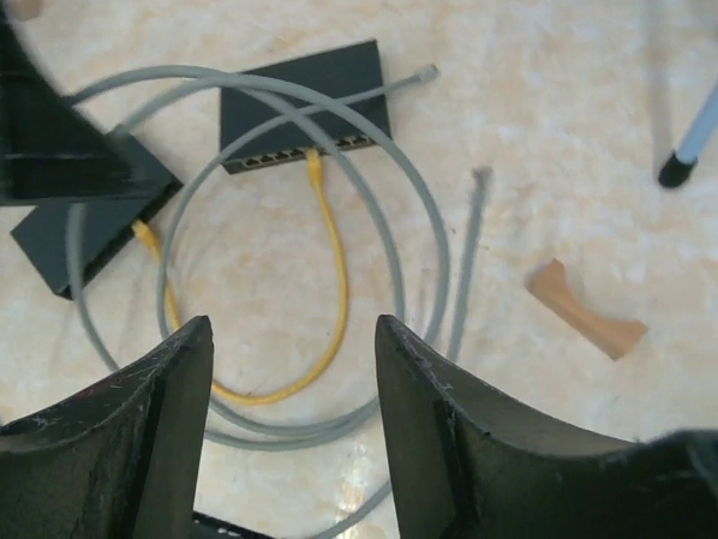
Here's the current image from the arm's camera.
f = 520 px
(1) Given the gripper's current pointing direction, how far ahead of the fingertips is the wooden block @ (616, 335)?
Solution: Roughly 10.1 centimeters ahead of the tips.
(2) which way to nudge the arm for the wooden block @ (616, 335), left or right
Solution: Right, as far as I can tell.
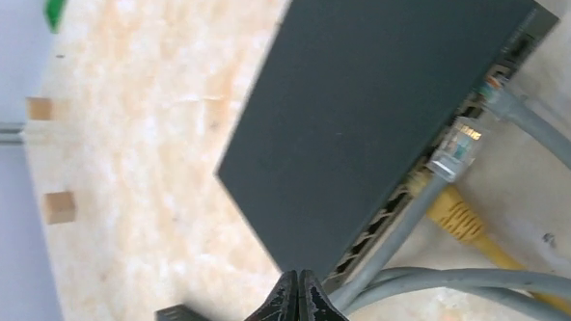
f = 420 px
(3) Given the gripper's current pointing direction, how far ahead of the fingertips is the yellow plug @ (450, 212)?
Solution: Roughly 2.6 centimeters ahead of the tips.
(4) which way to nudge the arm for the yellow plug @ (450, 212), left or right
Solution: Right, as far as I can tell.
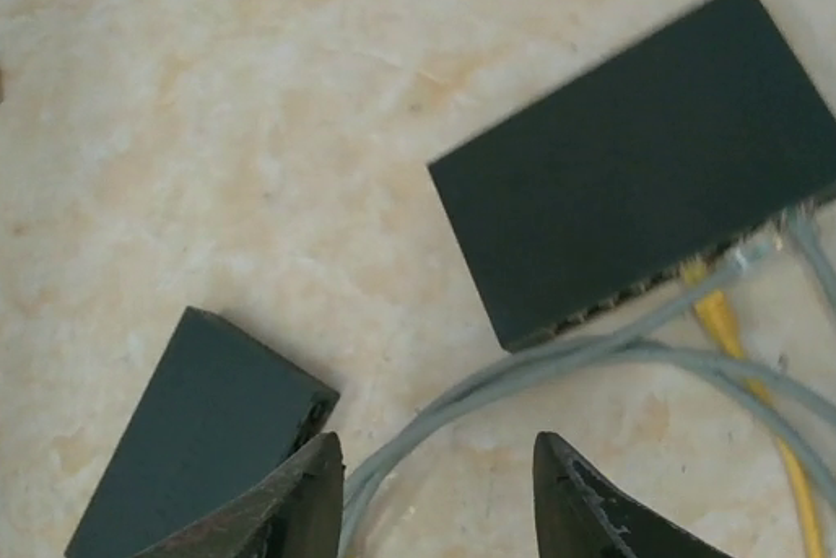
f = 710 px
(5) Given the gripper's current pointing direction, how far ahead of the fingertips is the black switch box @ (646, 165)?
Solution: Roughly 16.8 centimeters ahead of the tips.
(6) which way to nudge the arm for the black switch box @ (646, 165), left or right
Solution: Right, as far as I can tell.
